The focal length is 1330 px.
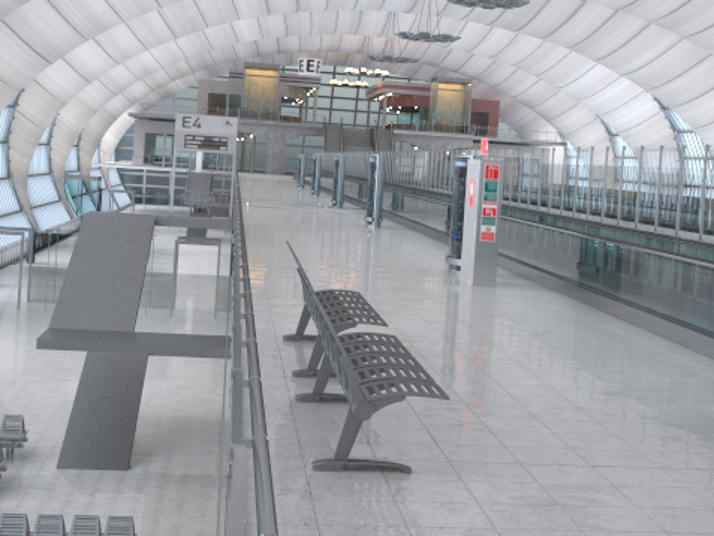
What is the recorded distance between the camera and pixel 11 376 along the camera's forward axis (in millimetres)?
38245

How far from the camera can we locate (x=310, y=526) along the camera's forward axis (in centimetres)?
615

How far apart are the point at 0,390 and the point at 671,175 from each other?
74.1ft

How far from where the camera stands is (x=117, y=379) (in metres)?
31.4

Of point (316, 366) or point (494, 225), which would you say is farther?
point (494, 225)

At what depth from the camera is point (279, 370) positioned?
1051 centimetres

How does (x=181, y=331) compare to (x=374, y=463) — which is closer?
(x=374, y=463)

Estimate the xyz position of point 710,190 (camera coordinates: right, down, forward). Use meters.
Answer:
(4.70, -1.02, 17.38)

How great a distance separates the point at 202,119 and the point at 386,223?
6.18 metres

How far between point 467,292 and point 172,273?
36796 millimetres

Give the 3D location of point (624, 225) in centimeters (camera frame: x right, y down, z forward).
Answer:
(432, -68, 2116)

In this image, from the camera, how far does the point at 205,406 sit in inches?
1393

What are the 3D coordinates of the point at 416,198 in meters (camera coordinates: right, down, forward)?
(1.57, -1.82, 34.60)

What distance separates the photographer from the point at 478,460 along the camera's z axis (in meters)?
7.69

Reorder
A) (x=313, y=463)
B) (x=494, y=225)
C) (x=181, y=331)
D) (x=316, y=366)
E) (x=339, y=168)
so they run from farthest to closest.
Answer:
(x=181, y=331) → (x=339, y=168) → (x=494, y=225) → (x=316, y=366) → (x=313, y=463)

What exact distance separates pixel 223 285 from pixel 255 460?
50665 mm

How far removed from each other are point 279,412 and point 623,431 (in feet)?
7.44

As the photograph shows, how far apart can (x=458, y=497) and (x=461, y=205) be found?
46.1ft

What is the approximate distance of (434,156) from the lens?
138 feet

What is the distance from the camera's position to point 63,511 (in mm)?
24726

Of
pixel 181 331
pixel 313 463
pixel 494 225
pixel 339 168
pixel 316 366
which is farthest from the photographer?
pixel 181 331

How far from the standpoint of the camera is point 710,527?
6469 millimetres
